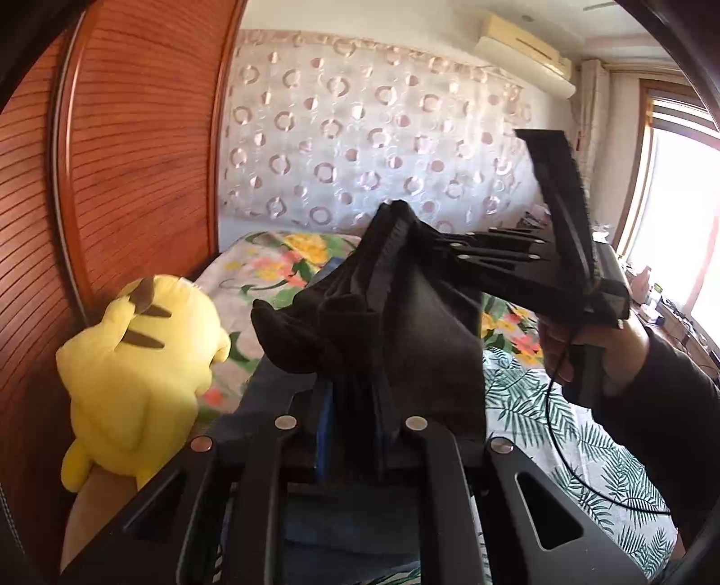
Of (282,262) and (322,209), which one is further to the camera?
(322,209)

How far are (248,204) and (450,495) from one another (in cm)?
203.2

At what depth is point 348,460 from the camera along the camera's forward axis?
113 millimetres

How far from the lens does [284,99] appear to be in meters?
1.41

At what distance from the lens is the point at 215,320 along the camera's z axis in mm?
476

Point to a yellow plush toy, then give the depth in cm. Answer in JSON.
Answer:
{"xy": [134, 368], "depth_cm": 29.0}

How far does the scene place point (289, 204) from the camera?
179.5 cm

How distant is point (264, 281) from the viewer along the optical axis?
2.656ft

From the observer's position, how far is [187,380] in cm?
38.6

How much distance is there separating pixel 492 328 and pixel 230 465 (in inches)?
40.00

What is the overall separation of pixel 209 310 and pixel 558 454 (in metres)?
0.58

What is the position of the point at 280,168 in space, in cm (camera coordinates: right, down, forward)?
(-48.1, -90.0, 166.2)

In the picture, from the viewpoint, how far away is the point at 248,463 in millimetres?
59

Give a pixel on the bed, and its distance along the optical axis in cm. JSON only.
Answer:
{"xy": [540, 405], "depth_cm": 30.4}

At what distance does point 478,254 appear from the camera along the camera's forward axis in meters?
0.19

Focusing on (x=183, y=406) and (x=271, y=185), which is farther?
(x=271, y=185)

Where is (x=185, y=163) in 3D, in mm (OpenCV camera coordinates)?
(-507, -426, 660)

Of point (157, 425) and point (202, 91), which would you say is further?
point (202, 91)

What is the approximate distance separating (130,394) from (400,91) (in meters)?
1.96

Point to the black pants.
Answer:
(405, 324)
